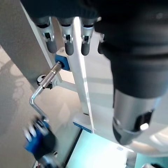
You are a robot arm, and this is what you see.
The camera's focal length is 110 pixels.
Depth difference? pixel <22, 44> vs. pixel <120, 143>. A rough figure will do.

44 cm.

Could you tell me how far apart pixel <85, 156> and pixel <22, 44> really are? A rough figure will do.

152 cm.

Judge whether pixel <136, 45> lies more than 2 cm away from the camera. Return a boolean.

True

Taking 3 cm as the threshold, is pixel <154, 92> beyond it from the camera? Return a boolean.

True

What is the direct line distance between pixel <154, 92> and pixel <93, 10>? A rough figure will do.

5 cm.

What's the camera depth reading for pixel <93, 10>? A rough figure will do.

6 cm.

